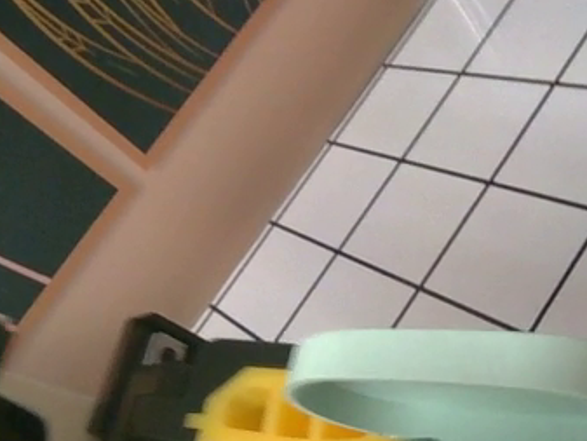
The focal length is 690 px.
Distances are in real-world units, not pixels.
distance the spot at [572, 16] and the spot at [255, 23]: 30.5 cm
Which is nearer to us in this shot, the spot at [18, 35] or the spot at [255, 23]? the spot at [18, 35]
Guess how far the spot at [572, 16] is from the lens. 58.4 cm
